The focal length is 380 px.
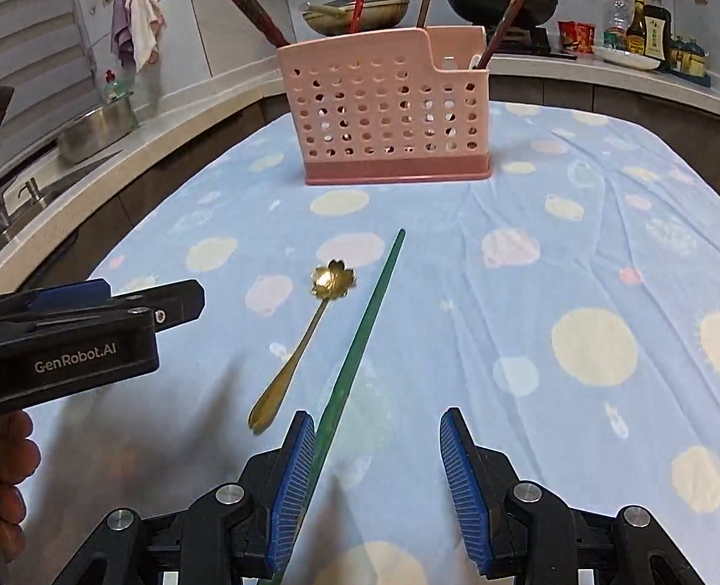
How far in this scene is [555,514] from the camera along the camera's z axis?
62 mm

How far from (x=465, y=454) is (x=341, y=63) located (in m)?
0.312

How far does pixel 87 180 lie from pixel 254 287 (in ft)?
1.570

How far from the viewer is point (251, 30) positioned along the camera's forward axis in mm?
979

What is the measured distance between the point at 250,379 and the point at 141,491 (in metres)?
0.087

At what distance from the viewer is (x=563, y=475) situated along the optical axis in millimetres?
127

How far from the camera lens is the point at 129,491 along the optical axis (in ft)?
0.491

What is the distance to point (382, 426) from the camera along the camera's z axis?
0.163 m

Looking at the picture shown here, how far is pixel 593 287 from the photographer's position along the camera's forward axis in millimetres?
205

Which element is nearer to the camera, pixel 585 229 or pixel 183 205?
pixel 585 229

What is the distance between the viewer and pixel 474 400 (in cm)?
16.4

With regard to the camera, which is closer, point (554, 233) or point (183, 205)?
point (554, 233)

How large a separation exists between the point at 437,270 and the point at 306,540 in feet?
0.572

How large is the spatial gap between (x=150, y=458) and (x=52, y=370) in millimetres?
108

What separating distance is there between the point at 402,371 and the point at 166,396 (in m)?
0.138

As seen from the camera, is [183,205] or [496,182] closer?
[496,182]

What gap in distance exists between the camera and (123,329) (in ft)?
0.323

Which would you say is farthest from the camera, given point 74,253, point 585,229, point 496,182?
point 74,253

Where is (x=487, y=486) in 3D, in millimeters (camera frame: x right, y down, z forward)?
(30, 45, 77)

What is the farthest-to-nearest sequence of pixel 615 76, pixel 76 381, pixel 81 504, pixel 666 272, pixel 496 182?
pixel 615 76 → pixel 496 182 → pixel 666 272 → pixel 81 504 → pixel 76 381

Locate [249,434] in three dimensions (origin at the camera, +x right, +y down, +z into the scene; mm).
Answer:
(-54, 68, 169)

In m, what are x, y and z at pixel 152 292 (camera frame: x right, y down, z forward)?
(-0.085, -0.002, 0.139)

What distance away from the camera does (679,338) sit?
16.2 centimetres
